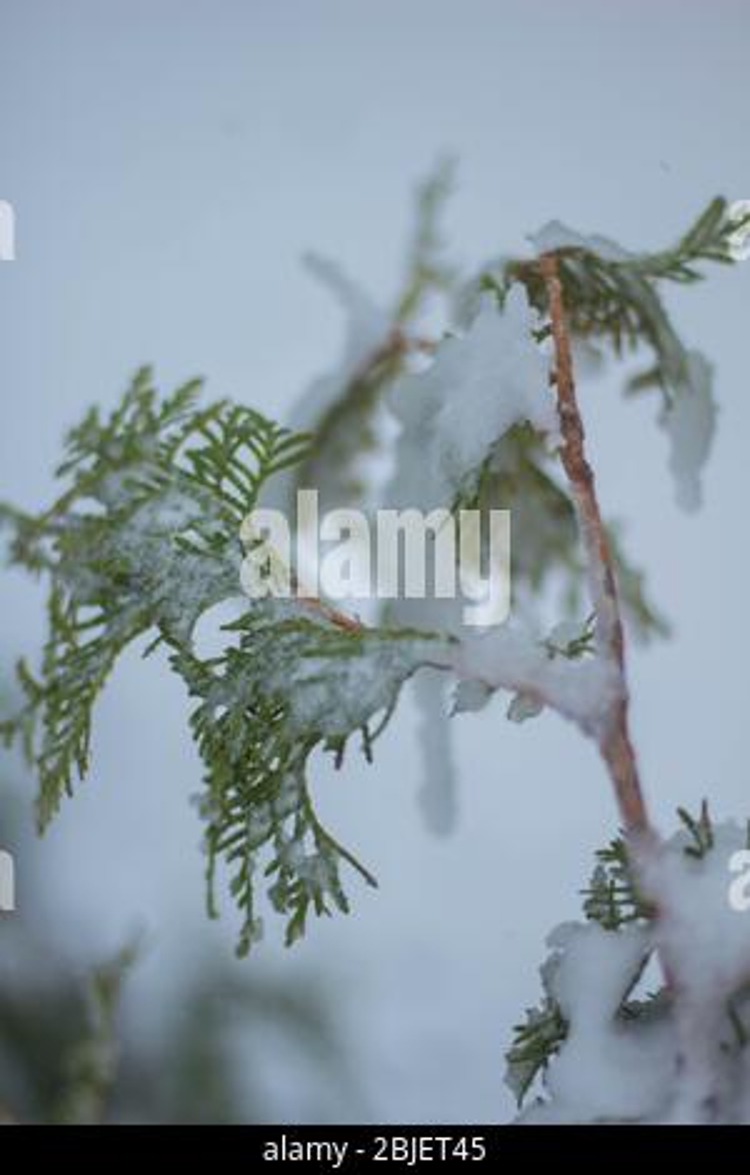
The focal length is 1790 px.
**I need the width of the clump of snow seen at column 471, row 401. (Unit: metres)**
0.030 meters

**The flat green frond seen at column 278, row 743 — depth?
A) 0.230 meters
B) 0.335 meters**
B

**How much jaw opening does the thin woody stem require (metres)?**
0.005 meters

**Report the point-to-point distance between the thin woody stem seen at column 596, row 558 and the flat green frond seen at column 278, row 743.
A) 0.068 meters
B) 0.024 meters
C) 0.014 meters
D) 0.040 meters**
A

